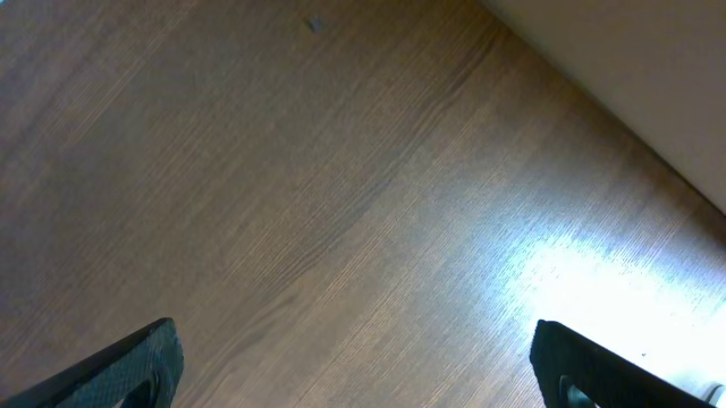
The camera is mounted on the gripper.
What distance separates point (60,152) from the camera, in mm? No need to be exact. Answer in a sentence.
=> The depth is 372 mm.
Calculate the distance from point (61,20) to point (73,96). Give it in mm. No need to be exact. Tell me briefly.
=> Around 79 mm, point to point.
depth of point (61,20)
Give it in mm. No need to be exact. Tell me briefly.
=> Depth: 374 mm.
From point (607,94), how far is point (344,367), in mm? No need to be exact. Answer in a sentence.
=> That's roughly 406 mm.
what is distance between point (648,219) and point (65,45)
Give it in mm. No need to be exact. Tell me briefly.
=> Best guess: 657 mm.
